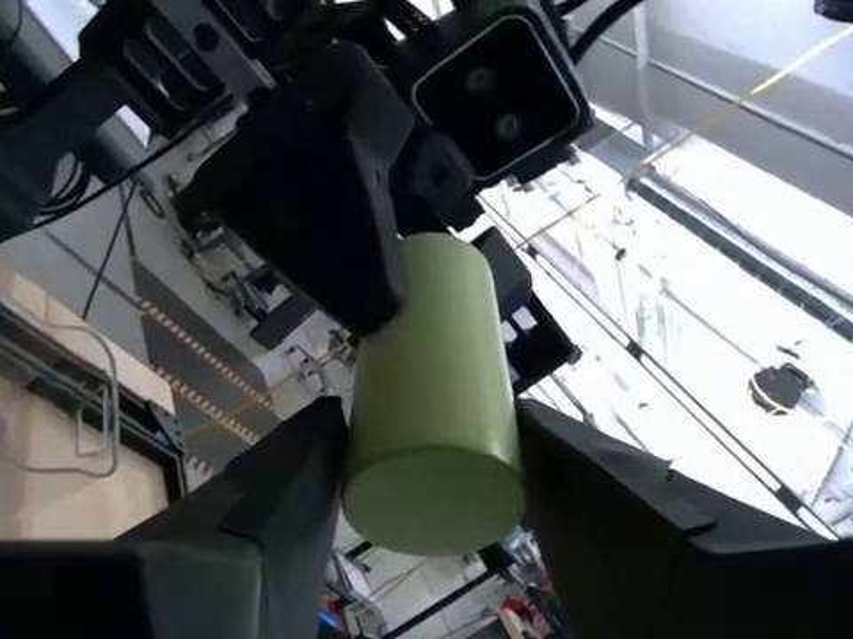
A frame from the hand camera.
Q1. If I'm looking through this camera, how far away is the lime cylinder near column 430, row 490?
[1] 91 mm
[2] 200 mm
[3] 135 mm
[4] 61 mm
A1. [1]

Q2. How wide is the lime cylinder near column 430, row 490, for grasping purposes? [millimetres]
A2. 27 mm

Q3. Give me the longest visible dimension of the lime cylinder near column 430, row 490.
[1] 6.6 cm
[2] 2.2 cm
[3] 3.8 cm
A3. [1]

